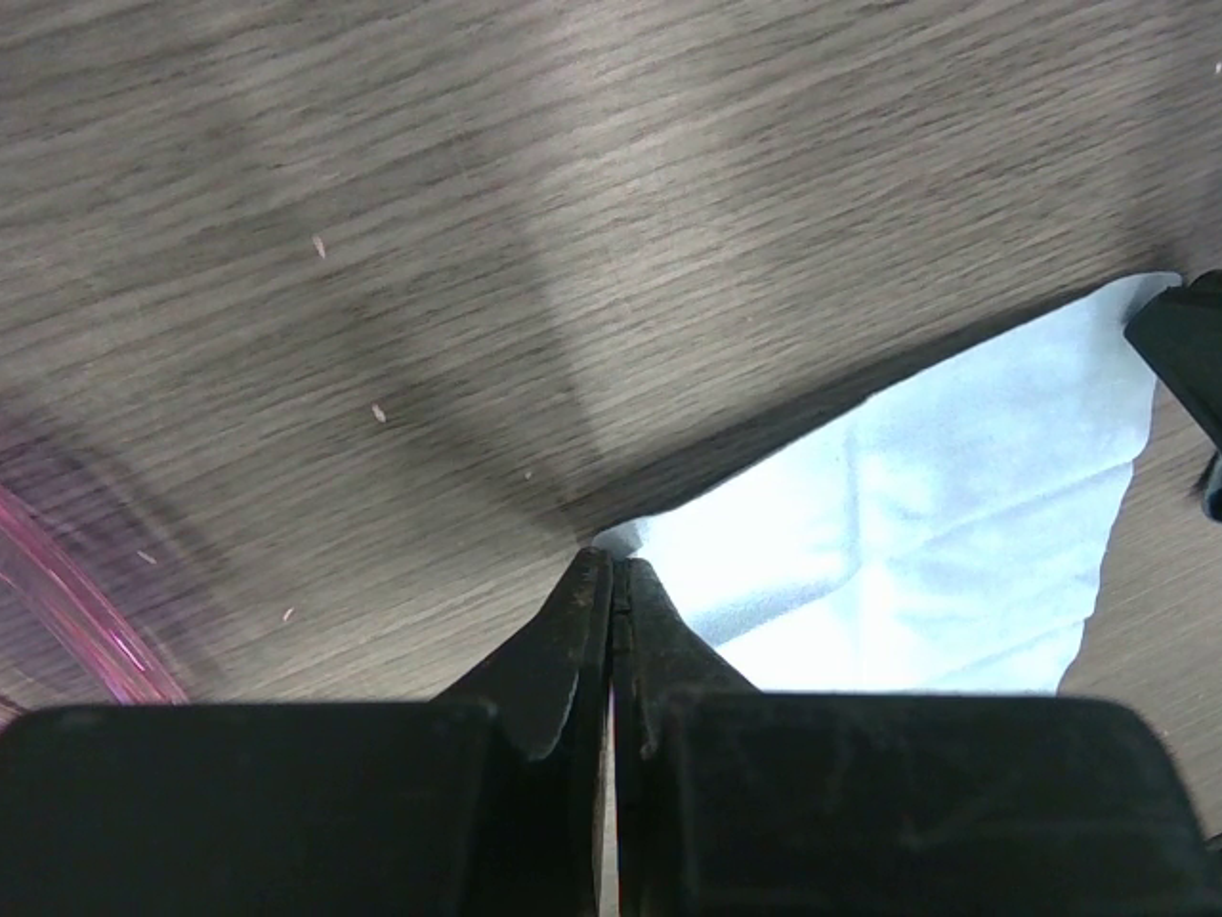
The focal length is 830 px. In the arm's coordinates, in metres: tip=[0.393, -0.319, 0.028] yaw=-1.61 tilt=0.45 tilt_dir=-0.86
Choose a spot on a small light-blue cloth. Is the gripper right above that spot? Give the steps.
Small light-blue cloth: at (883, 564)
Spot straight below the gripper: (596, 539)
Offset right in the image ≈ 0.066 m
Offset up in the image ≈ -0.022 m
Image right, in the arm's axes = (cos(yaw), sin(yaw)) = (cos(-1.61), sin(-1.61)) = (-0.039, -0.999)
Image up, in the arm's axes = (-sin(yaw), cos(yaw)) = (0.999, -0.039)
Move = offset right × image right + offset up × image up = 0.066 × (-0.039, -0.999) + (-0.022) × (0.999, -0.039) = (-0.025, -0.065) m
New position = tip + move = (0.393, -0.319) + (-0.025, -0.065) = (0.368, -0.384) m
Distance to move = √((-0.025)² + (-0.065)²) = 0.070 m
Lined up (within 0.02 m)? 0.070 ≥ 0.02, so no
